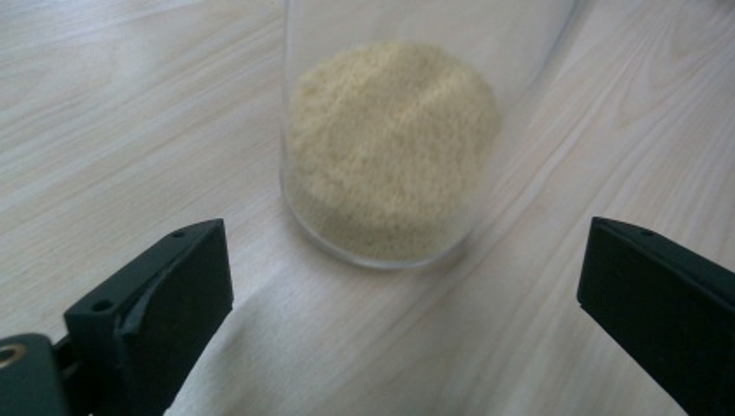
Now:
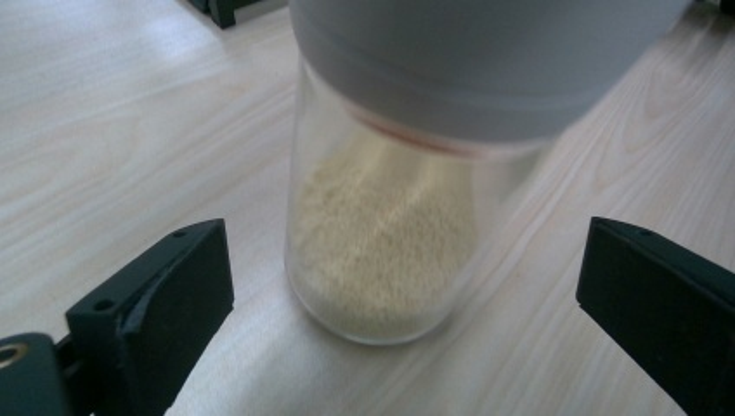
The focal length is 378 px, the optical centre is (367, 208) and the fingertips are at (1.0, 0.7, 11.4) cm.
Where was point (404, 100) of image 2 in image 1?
out of view
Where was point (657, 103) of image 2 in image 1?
[685, 41]
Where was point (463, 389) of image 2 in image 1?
[481, 321]
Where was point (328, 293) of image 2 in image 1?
[330, 199]
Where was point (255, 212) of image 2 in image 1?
[249, 139]
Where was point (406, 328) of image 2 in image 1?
[419, 242]
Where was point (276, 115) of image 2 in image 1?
[271, 42]
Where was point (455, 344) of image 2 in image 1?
[471, 275]
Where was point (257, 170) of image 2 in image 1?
[251, 96]
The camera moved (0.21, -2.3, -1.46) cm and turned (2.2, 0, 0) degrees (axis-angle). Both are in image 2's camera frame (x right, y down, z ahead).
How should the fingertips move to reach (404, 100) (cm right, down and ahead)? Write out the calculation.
Match in image 1: out of view, so can't triangulate
Depth by eye ≈ 9.1 cm
Right of the camera = (x - centre x) * depth / focal length = (404 - 367) * 9.1 / 378 = 0.9 cm
Down from the camera = (y - centre y) * depth / focal length = (100 - 208) * 9.1 / 378 = -2.6 cm
Offset = (right, down, depth) - fingertips = (0.9, -2.6, 9.1) - (1.0, 0.7, 11.4) = (-0.1, -3.3, -2.3) cm
Between the fingers? no
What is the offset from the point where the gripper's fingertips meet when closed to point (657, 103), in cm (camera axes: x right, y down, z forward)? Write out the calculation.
Match in image 1: (685, 41)
Lens distortion: small
Without the rotation = (685, 41) rotated by (-2.2, 0, 0) degrees = (680, 58)
Parallax in y = 58 - 103 = -45 px
Pixels from centre = 58 - 208 = -150 px
Depth = (focal length * move down - pixels from centre * move ahead) / parallax = (378 * (-2.3) - (-150) * (-1.46)) / (-45) = (-869.4 - 219) / (-45) = -1088.4 / (-45) = 24.2 cm
Right of the camera ≈ 18.8 cm
Down from the camera ≈ -6.8 cm
Offset = (right, down, depth) - fingertips = (18.8, -6.8, 24.2) - (1.0, 0.7, 11.4) = (17.8, -7.5, 12.8) cm
Between the fingers? no
